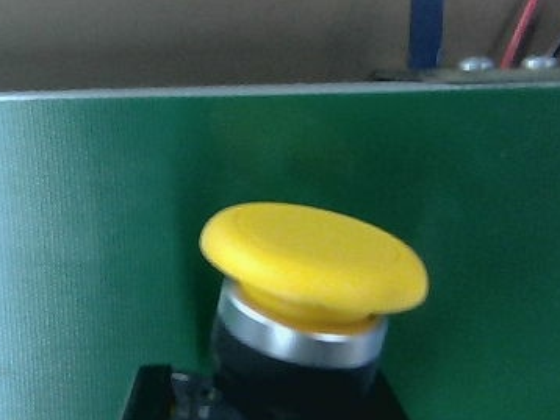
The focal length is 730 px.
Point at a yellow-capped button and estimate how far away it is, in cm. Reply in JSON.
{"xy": [316, 269], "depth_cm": 13.0}
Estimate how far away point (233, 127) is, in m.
0.165
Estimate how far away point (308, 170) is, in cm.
16.6
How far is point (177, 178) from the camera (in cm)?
16.8
